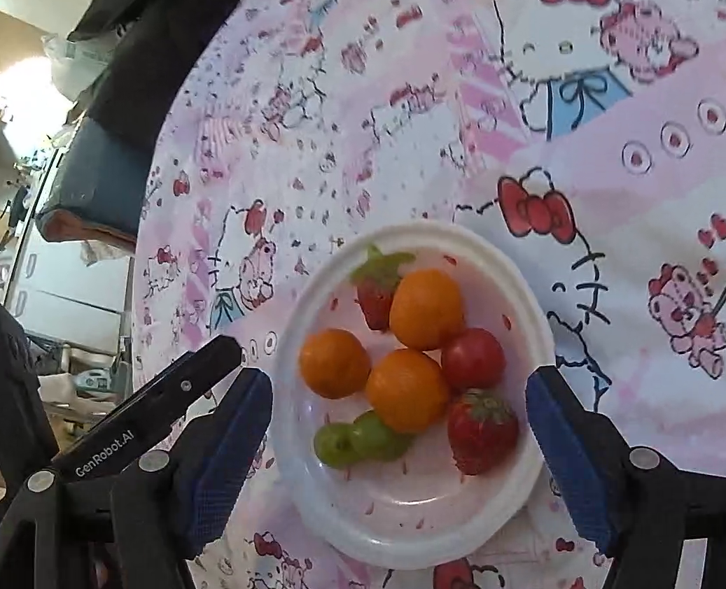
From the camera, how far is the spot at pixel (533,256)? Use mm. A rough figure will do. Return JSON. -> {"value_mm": 200}
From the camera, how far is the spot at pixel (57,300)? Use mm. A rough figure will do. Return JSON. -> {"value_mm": 2086}
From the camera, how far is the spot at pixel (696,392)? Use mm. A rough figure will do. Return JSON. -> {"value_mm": 133}
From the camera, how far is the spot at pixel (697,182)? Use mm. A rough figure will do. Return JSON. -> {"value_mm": 138}
